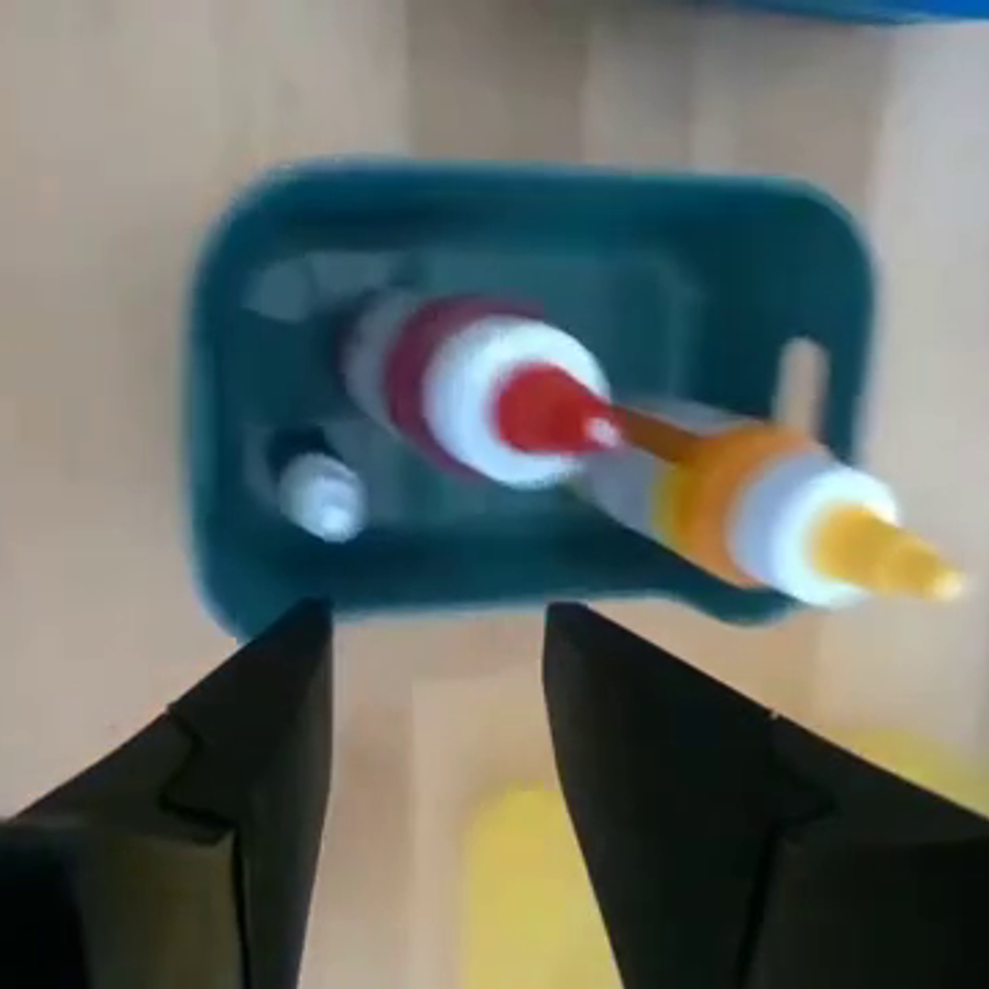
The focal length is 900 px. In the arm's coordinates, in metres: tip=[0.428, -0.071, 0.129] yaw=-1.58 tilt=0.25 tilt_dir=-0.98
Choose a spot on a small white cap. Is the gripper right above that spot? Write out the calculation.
Small white cap: at (317, 495)
Where the gripper would land: (321, 478)
Error right in the image ≈ -0.002 m
Error up in the image ≈ -0.003 m
Image right, in the arm's axes = (cos(yaw), sin(yaw)) = (cos(-1.58), sin(-1.58)) = (-0.009, -1.000)
Image up, in the arm's axes = (-sin(yaw), cos(yaw)) = (1.000, -0.009)
Move = error right · image right + error up · image up = -0.002 · (-0.009, -1.000) + (-0.003) · (1.000, -0.009) = (-0.003, 0.002) m
New position = tip + move = (0.428, -0.071) + (-0.003, 0.002) = (0.425, -0.069) m
Length of the move = √((-0.003)² + 0.002²) = 0.004 m
Lined up (within 0.02 m)? 0.004 < 0.02, so yes
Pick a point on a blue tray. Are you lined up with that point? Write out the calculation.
Blue tray: at (237, 413)
Where the gripper would land: (321, 478)
Error right in the image ≈ -0.016 m
Error up in the image ≈ 0.011 m
Image right, in the arm's axes = (cos(yaw), sin(yaw)) = (cos(-1.58), sin(-1.58)) = (-0.009, -1.000)
Image up, in the arm's axes = (-sin(yaw), cos(yaw)) = (1.000, -0.009)
Move = error right · image right + error up · image up = -0.016 · (-0.009, -1.000) + 0.011 · (1.000, -0.009) = (0.011, 0.016) m
New position = tip + move = (0.428, -0.071) + (0.011, 0.016) = (0.439, -0.055) m
Length of the move = √(0.011² + 0.016²) = 0.019 m
Lined up (within 0.02 m)? 0.019 < 0.02, so yes
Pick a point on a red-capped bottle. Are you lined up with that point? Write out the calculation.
Red-capped bottle: at (484, 394)
Where the gripper would land: (321, 478)
Error right in the image ≈ 0.018 m
Error up in the image ≈ 0.025 m
Image right, in the arm's axes = (cos(yaw), sin(yaw)) = (cos(-1.58), sin(-1.58)) = (-0.009, -1.000)
Image up, in the arm's axes = (-sin(yaw), cos(yaw)) = (1.000, -0.009)
Move = error right · image right + error up · image up = 0.018 · (-0.009, -1.000) + 0.025 · (1.000, -0.009) = (0.025, -0.018) m
New position = tip + move = (0.428, -0.071) + (0.025, -0.018) = (0.453, -0.089) m
Length of the move = √(0.025² + (-0.018)²) = 0.031 m
Lined up (within 0.02 m)? 0.031 ≥ 0.02, so no
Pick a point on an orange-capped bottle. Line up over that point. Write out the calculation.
Orange-capped bottle: at (781, 515)
Where the gripper would land: (321, 478)
Error right in the image ≈ 0.079 m
Error up in the image ≈ 0.001 m
Image right, in the arm's axes = (cos(yaw), sin(yaw)) = (cos(-1.58), sin(-1.58)) = (-0.009, -1.000)
Image up, in the arm's axes = (-sin(yaw), cos(yaw)) = (1.000, -0.009)
Move = error right · image right + error up · image up = 0.079 · (-0.009, -1.000) + 0.001 · (1.000, -0.009) = (0.000, -0.079) m
New position = tip + move = (0.428, -0.071) + (0.000, -0.079) = (0.428, -0.150) m
Length of the move = √(0.000² + (-0.079)²) = 0.079 m
Lined up already (within 0.02 m)? 0.079 ≥ 0.02, so no
